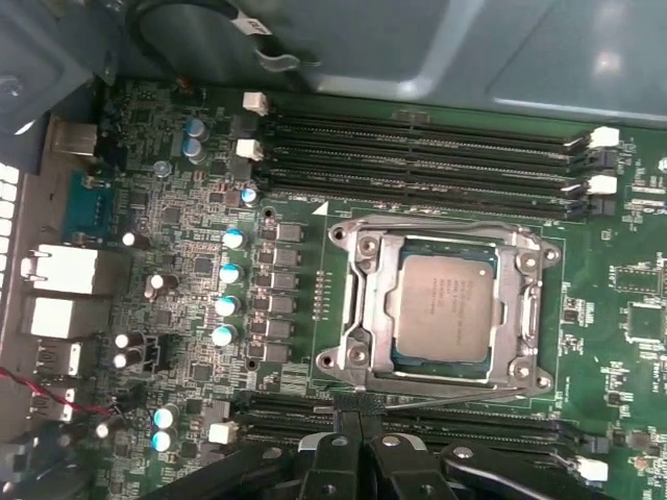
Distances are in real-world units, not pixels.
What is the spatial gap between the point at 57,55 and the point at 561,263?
208mm

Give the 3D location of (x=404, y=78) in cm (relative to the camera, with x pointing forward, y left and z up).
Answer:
(18.1, -3.1, 7.8)

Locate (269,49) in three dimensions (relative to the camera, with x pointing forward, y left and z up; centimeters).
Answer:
(16.5, 2.6, 8.3)

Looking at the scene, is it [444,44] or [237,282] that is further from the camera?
[237,282]

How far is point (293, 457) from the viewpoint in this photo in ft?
0.353

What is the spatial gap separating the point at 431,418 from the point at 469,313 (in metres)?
0.048

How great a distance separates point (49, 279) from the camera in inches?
6.04

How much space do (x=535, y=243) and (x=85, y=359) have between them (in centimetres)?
19.8

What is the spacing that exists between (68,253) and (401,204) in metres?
0.137

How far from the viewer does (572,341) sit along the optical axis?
0.183 metres

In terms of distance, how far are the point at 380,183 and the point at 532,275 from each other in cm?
7.8

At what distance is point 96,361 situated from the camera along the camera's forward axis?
0.576ft

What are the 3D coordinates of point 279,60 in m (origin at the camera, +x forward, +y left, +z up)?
(0.167, 0.022, 0.079)

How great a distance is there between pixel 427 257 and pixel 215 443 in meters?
0.116

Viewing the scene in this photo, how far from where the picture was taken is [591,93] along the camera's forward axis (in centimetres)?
17.0

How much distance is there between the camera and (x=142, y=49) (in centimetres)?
15.2

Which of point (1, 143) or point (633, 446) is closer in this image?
point (1, 143)

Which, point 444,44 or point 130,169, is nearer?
point 444,44

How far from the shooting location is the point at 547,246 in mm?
185

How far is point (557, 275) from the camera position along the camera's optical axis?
0.185m

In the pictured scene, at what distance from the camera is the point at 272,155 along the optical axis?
182 millimetres
